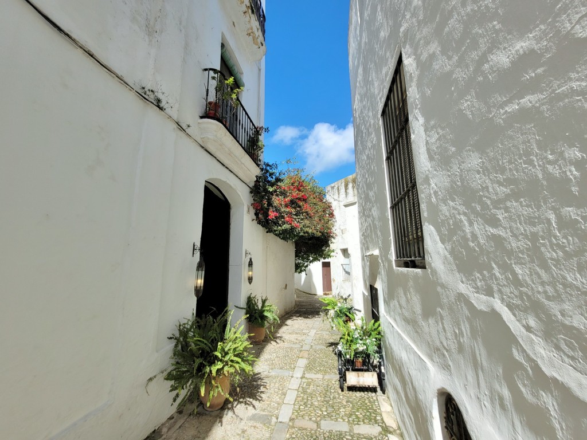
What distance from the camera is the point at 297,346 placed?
18.6 feet

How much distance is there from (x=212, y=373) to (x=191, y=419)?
78 cm

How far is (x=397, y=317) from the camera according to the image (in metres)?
2.89

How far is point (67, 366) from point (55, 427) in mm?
428

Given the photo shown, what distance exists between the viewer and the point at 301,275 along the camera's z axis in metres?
17.3

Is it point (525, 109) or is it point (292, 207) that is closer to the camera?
point (525, 109)

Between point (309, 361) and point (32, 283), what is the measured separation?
436cm

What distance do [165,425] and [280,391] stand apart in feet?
5.00

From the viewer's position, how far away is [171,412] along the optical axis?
10.4ft

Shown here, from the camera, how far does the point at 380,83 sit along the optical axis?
3246mm

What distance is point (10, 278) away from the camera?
176 centimetres

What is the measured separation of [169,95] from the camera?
347 centimetres

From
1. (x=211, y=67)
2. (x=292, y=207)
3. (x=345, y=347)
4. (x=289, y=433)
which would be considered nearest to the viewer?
(x=289, y=433)

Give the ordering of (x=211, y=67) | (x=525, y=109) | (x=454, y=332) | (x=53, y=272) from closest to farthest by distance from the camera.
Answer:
1. (x=525, y=109)
2. (x=454, y=332)
3. (x=53, y=272)
4. (x=211, y=67)

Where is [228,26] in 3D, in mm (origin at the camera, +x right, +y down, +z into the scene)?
(-1492, -4449, 5750)

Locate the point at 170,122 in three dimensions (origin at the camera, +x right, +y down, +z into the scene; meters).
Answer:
(-1.67, -1.32, 3.41)

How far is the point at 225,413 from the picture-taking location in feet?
10.5

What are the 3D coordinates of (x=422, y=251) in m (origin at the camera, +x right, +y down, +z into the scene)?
(1.13, 0.28, 2.21)

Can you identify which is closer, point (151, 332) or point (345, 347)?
point (151, 332)

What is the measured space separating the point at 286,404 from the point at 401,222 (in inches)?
112

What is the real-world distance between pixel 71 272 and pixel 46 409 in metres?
1.02

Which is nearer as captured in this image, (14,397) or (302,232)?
(14,397)

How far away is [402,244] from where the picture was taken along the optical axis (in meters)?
2.78
